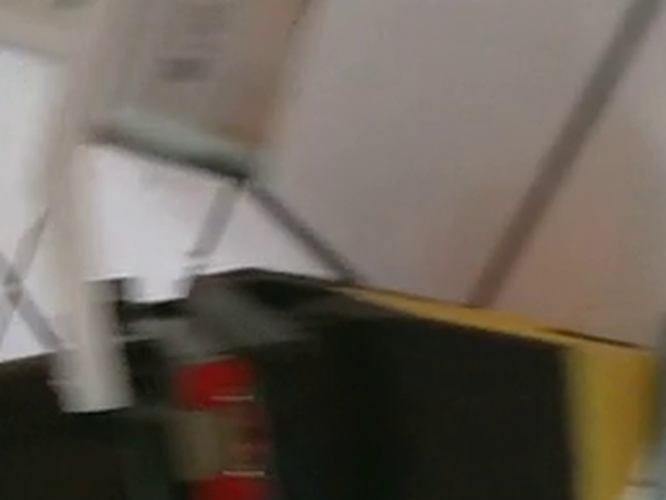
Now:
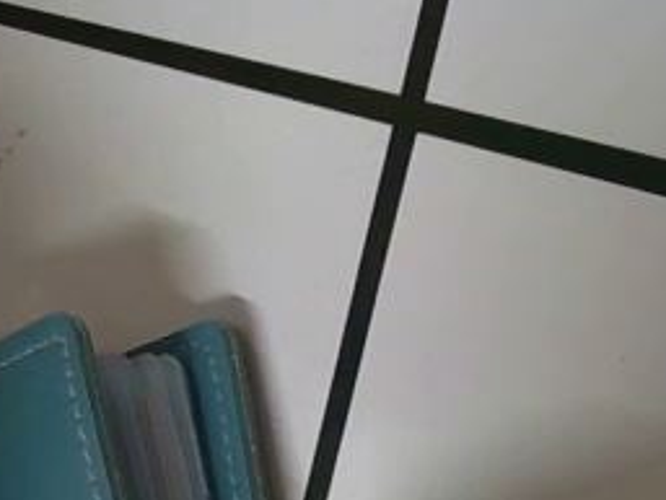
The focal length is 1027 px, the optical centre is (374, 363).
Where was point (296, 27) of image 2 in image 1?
out of view
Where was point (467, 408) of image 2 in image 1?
out of view
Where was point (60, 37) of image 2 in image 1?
out of view
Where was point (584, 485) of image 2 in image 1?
out of view
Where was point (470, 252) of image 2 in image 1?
out of view
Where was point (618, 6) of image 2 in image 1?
out of view
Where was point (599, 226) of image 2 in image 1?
out of view
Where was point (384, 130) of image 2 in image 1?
out of view
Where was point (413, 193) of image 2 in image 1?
out of view
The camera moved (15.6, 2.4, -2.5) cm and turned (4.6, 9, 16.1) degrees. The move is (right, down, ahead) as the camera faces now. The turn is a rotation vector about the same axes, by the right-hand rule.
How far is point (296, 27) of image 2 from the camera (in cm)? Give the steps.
Match in image 1: out of view, so can't triangulate
Depth ≈ 14.2 cm
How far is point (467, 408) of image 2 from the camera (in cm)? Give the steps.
Match in image 1: out of view, so can't triangulate
Depth ≈ 13.0 cm
